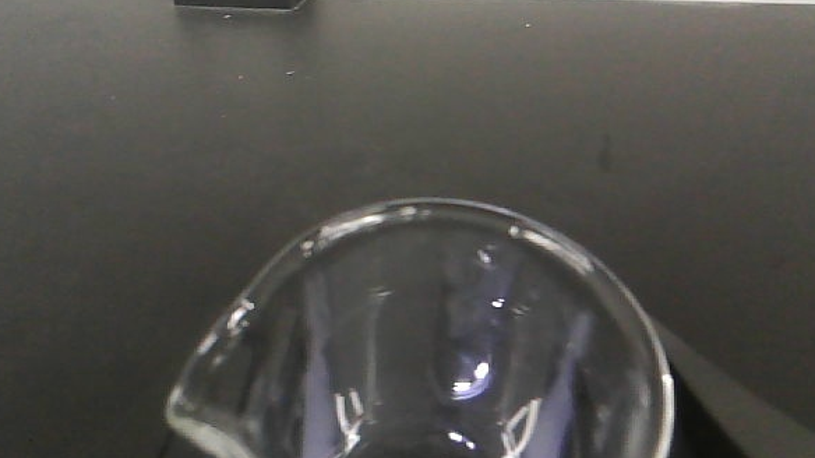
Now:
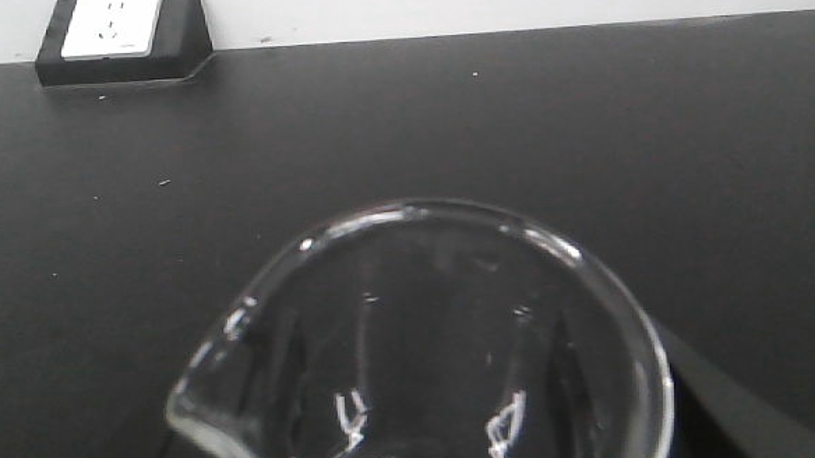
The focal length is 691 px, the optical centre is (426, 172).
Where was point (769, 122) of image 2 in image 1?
[758, 74]
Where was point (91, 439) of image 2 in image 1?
[271, 196]
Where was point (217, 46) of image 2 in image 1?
out of view
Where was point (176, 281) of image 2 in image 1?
[310, 128]
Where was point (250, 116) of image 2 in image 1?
[347, 39]
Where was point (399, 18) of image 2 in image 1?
out of view
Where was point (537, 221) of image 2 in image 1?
[571, 117]
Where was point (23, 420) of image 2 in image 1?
[223, 185]
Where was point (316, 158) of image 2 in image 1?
[402, 68]
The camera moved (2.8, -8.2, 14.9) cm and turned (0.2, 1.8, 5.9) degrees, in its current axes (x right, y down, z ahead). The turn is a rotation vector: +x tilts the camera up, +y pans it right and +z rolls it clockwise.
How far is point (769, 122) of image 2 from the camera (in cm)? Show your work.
Same point in image 1: (758, 74)
Lens distortion: small
With the camera's turn undone = (758, 74) rotated by (-0.2, -1.8, -5.9) degrees = (720, 46)
Disparity in y = 46 − 122 = -76 px
Pixels from centre = 46 − 172 = -126 px
Depth = (focal length × move down − pixels from centre × move ahead) / disparity = (691 × (-8.2) − (-126) × 14.9) / (-76) = (-5666.2 − (-1877.4)) / (-76) = -3788.8 / (-76) = 49.9 cm
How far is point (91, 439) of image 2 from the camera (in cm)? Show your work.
Same point in image 1: (271, 196)
Lens distortion: small
With the camera's turn undone = (271, 196) rotated by (-0.2, -1.8, -5.9) degrees = (251, 216)
Disparity in y = 216 − 439 = -223 px
Pixels from centre = 216 − 172 = 44 px
Depth = (focal length × move down − pixels from centre × move ahead) / disparity = (691 × (-8.2) − 44 × 14.9) / (-223) = (-5666.2 − 655.6) / (-223) = -6321.8 / (-223) = 28.3 cm
